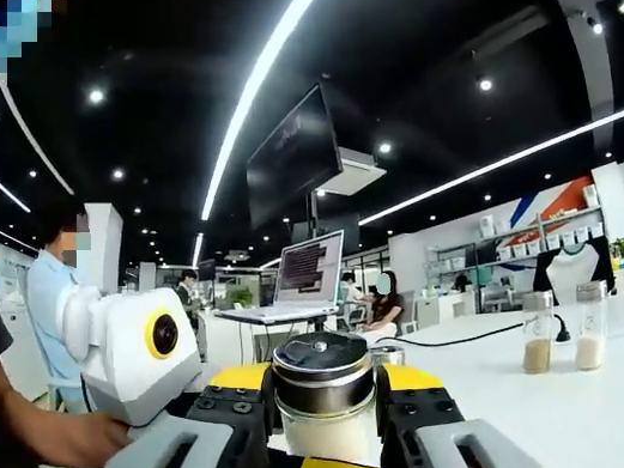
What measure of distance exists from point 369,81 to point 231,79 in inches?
57.16

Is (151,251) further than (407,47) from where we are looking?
Yes

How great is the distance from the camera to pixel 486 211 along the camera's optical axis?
4620 mm

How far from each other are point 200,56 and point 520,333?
2.920 m

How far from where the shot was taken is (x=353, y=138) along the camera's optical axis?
10.733 feet

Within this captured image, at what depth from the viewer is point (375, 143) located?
11.001ft

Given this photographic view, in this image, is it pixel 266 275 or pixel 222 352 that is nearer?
pixel 222 352

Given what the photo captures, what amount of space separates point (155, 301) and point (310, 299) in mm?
707

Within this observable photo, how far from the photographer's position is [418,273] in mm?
5337

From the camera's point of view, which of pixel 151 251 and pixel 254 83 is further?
pixel 151 251

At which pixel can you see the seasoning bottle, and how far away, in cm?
(325,400), 8.3 cm

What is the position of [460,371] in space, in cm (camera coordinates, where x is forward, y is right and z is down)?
(32.3, 24.8, 22.8)

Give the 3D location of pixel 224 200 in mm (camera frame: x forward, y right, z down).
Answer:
(4756, -1720, -674)

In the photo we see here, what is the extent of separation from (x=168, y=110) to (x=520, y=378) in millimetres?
3473

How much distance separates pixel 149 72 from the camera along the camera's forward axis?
1.830 metres

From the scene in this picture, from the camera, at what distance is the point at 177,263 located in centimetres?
648.1

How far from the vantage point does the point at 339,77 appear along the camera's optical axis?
228.2cm

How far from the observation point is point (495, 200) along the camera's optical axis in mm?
4371
